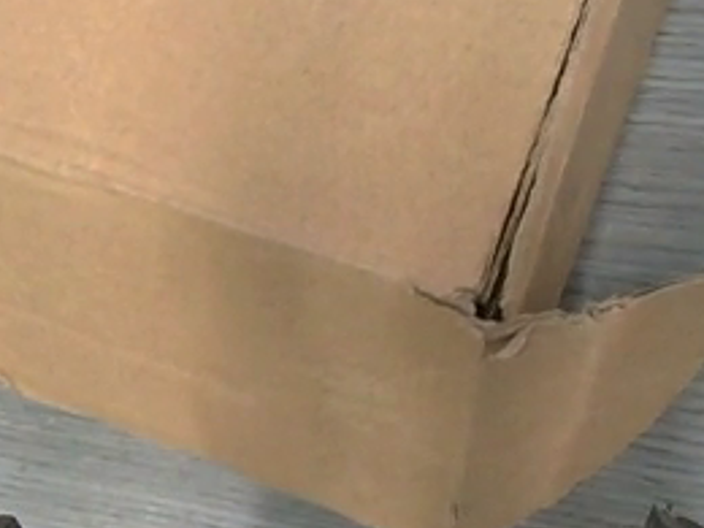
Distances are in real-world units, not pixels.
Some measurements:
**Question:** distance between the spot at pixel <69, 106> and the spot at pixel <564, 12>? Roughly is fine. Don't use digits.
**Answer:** nine centimetres

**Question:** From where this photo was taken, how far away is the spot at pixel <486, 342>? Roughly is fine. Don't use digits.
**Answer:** seventeen centimetres

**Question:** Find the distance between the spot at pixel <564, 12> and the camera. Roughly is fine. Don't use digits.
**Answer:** seventeen centimetres

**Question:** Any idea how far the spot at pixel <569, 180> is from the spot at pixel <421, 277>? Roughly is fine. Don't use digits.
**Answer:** three centimetres

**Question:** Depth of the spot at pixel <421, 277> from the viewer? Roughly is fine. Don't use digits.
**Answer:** seventeen centimetres

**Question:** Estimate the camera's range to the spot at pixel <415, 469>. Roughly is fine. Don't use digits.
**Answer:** eighteen centimetres

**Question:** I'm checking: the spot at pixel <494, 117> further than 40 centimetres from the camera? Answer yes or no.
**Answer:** no

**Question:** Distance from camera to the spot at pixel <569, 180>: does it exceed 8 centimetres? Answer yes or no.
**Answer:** yes

